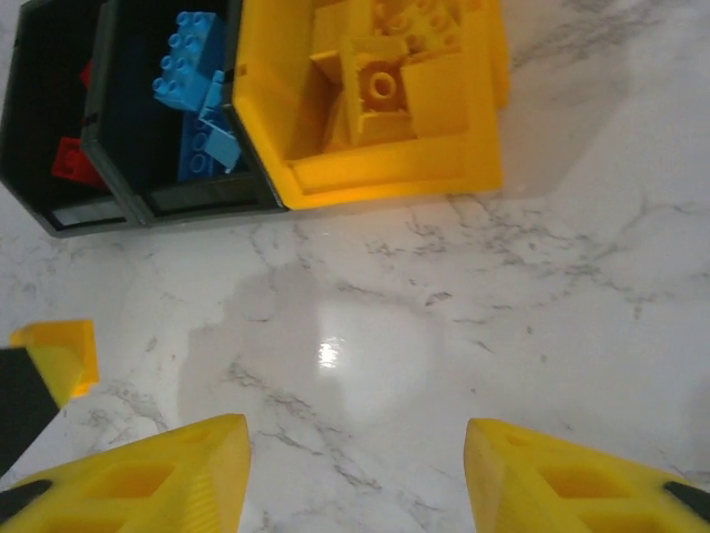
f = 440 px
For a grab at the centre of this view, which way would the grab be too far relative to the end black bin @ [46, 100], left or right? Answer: Right.
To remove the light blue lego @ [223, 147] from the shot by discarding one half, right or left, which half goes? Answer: Left.
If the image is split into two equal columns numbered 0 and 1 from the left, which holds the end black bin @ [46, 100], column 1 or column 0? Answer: Column 0.
